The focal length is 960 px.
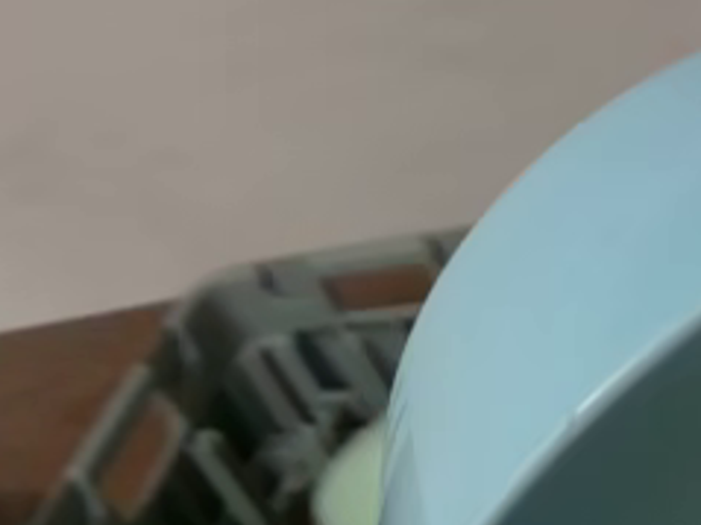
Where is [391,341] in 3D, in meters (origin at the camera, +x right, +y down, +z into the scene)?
(0.021, 0.040, 0.477)

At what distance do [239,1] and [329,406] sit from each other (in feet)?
0.76

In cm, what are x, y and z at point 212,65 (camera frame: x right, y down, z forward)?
(-8.1, -11.6, 56.6)

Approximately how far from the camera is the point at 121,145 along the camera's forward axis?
624 mm

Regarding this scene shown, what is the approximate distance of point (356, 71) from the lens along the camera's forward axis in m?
0.54

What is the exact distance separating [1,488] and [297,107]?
308 millimetres

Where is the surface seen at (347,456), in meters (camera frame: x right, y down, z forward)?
(-0.001, 0.066, 0.326)

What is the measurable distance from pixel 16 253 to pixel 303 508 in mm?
370

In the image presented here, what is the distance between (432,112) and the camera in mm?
543

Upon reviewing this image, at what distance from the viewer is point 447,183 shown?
56.9 cm

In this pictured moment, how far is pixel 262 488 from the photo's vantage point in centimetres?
46.9

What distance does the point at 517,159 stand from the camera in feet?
1.79

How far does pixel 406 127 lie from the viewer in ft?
1.81

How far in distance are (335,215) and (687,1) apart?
247 millimetres

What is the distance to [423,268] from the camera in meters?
0.44

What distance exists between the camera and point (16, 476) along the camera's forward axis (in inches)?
23.98
